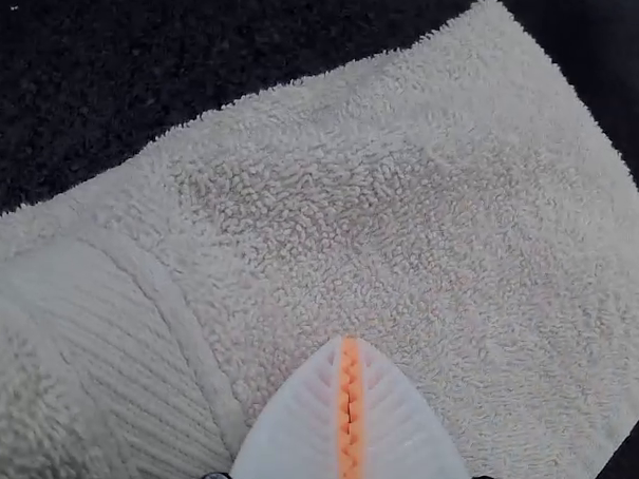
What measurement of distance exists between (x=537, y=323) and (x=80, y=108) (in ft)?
0.430

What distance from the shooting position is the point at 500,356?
0.145m

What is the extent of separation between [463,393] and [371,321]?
30mm

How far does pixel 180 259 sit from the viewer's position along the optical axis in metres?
0.119

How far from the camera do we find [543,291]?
5.99 inches

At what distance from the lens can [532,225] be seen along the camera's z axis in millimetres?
157

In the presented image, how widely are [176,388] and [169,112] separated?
6.5cm

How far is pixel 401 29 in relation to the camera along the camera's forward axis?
7.05 inches

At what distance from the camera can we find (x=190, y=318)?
116mm

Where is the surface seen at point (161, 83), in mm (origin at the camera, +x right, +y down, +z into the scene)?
(-40, -38, 134)

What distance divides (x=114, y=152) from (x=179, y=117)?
0.019 meters

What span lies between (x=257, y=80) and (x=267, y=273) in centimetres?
5.3

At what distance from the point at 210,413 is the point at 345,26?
11.9 centimetres

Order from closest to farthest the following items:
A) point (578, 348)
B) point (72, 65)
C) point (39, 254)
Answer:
point (39, 254), point (72, 65), point (578, 348)

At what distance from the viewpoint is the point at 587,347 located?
0.149m

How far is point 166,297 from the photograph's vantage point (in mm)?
114

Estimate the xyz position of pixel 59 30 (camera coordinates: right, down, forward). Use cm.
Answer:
(-6.8, -5.4, 12.5)

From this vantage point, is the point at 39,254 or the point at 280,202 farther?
the point at 280,202

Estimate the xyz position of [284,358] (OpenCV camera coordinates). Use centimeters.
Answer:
(-0.8, 2.6, 12.3)

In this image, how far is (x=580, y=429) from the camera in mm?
145

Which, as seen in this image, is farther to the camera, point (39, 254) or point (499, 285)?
point (499, 285)

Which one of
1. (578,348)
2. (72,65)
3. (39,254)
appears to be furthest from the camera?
(578,348)

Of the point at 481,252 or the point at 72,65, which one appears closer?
the point at 72,65
